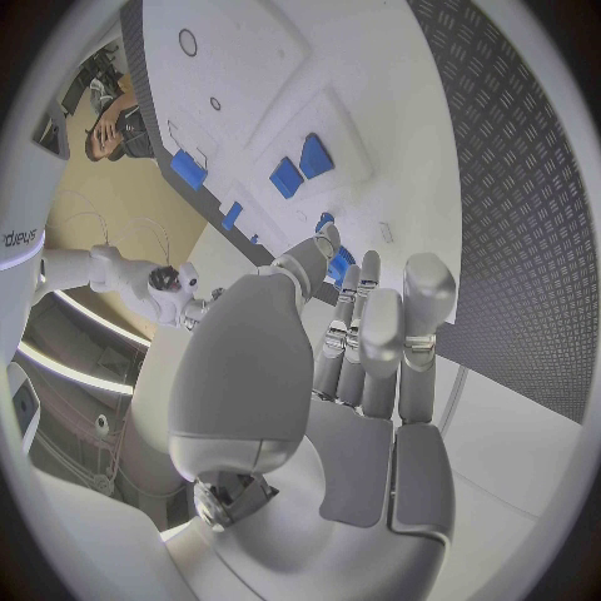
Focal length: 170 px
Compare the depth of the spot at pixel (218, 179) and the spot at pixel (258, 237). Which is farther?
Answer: spot at pixel (258, 237)
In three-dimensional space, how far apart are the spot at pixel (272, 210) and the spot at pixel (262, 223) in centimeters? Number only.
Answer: 5.6
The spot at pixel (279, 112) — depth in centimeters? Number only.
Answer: 8.7
